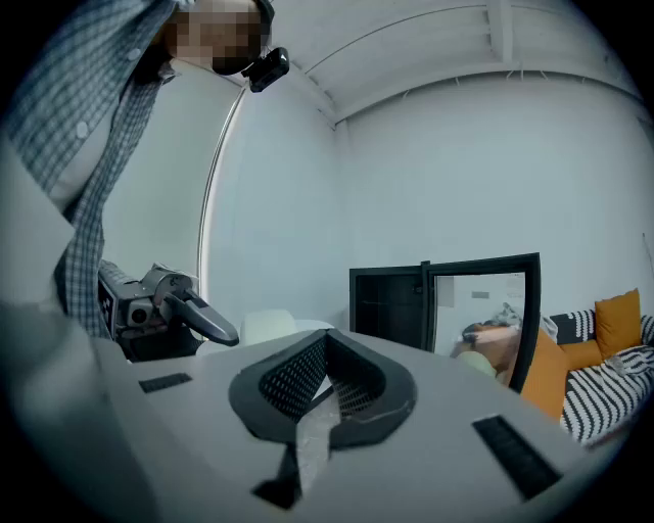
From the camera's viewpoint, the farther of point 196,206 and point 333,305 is point 333,305.
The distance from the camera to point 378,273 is 644 mm.
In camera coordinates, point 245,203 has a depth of 680 mm.
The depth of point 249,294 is 656 mm.
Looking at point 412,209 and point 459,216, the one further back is point 412,209.
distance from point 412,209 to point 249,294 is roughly 1147 mm
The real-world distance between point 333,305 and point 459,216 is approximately 1073 mm.
